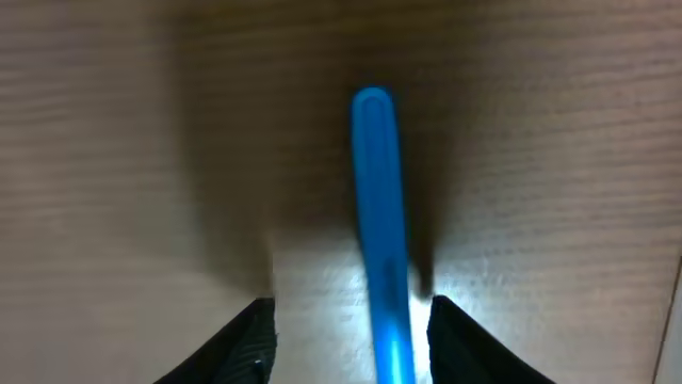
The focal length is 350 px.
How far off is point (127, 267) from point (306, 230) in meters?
0.054

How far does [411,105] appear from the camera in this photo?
0.272ft

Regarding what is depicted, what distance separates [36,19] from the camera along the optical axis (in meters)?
0.077

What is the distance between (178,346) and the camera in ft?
0.360

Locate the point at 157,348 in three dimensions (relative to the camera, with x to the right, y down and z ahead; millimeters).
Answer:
(-60, 50, 110)

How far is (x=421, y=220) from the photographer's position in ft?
0.307

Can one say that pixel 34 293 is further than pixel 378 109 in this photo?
Yes

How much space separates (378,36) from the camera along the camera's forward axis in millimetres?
78

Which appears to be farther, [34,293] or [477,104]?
[34,293]

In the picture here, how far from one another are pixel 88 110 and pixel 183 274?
5.0cm

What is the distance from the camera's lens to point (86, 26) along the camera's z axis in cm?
7.7

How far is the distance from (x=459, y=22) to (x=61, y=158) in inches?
4.07

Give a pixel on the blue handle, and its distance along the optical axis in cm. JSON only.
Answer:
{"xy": [379, 213], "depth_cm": 8.1}

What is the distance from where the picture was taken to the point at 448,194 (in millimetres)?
91

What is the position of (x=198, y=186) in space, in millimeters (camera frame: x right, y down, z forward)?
(-38, -2, 91)

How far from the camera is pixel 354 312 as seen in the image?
104 millimetres

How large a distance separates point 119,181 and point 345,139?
2.38 inches
